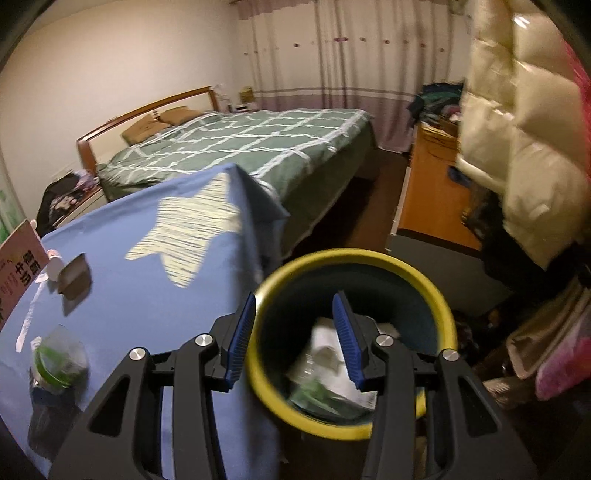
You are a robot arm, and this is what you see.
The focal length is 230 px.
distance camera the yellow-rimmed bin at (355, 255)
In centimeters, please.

It's roughly 28.9 centimeters from the lens.

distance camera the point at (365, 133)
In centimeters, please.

It's roughly 159.0 centimeters from the lens.

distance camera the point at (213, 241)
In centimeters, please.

It's roughly 26.5 centimeters from the lens.

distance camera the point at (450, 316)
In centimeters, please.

It's roughly 19.8 centimeters from the lens.

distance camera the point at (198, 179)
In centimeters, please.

It's roughly 37.6 centimeters from the lens.

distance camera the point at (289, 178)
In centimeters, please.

It's roughly 81.9 centimeters from the lens.

